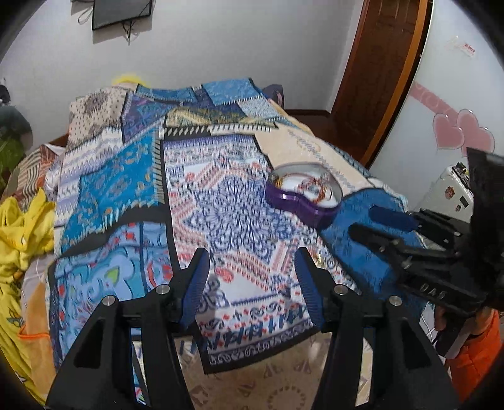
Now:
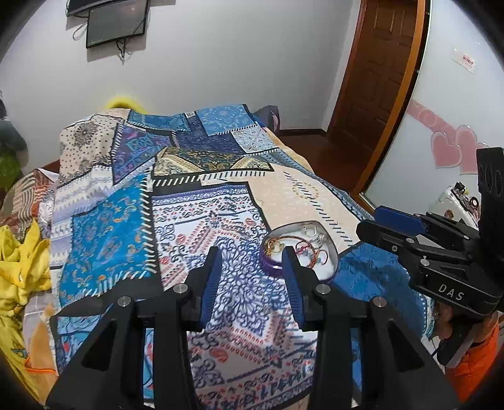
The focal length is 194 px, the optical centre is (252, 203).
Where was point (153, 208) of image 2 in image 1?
[164, 152]
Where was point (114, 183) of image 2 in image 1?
[124, 142]
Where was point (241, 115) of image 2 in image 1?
[246, 88]
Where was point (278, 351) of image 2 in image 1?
[286, 280]
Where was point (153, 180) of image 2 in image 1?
[164, 130]
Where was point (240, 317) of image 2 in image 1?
[246, 243]
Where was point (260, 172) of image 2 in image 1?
[266, 128]
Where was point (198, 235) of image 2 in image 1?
[207, 173]
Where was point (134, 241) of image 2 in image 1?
[143, 179]
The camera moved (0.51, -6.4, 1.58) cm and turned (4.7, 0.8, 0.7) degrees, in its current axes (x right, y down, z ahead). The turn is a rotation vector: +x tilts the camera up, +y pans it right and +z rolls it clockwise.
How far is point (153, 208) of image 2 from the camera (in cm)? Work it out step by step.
Same point in image 1: (164, 152)
Lens distortion: too large to triangulate
Depth ≈ 26.8 cm
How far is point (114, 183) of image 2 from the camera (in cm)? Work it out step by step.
Same point in image 1: (124, 142)
Lens distortion: too large to triangulate
Depth ≈ 36.8 cm
